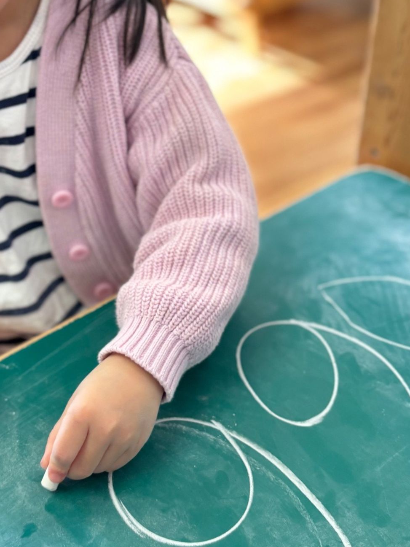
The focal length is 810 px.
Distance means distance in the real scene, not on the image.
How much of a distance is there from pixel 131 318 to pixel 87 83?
0.71ft

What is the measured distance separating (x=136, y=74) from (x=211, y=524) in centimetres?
35

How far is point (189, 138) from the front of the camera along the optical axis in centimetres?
64

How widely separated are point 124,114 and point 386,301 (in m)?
0.26

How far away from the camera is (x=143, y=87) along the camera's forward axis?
25.7 inches

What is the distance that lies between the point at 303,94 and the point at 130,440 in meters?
1.68

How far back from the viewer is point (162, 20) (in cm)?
66

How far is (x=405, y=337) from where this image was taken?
0.63 m

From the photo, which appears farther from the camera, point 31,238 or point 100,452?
point 31,238

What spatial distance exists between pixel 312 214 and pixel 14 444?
0.36 m

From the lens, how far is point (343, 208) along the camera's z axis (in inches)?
30.5

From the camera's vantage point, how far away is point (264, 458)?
538 mm

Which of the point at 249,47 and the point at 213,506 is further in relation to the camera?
the point at 249,47

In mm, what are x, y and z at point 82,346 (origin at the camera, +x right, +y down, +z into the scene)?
(-94, 55, 625)

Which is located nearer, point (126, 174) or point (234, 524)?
point (234, 524)

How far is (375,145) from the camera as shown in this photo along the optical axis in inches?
33.4

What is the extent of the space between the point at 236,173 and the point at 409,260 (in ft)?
0.58

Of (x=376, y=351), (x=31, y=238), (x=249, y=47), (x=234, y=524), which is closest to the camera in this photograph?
(x=234, y=524)

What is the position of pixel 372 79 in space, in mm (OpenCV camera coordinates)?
(168, -195, 816)

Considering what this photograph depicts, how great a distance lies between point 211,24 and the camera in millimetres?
2388

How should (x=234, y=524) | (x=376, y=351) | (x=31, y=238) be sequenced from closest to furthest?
(x=234, y=524) < (x=376, y=351) < (x=31, y=238)

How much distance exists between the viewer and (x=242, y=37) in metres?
2.26

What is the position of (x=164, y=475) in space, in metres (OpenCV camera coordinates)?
(-0.03, 0.13, 0.53)
